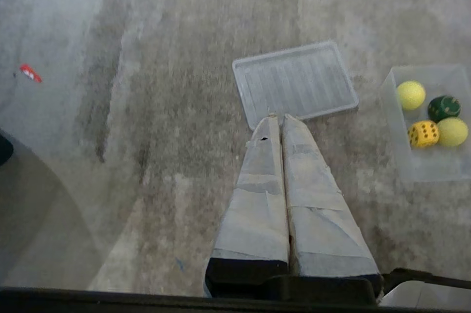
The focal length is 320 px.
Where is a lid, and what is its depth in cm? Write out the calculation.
Location: (295, 80)
Opposite edges: (240, 96), (347, 73)
Size in the image = sqrt((347 - 240)^2 + (96 - 73)^2) = 109 px
Physical size: about 27.5 cm
Distance from the camera = focal length * physical size / size in the image = 320 * 27.5 / 109 = 80.7 cm
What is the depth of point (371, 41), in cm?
81.9
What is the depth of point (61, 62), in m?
0.752
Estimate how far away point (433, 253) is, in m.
0.679
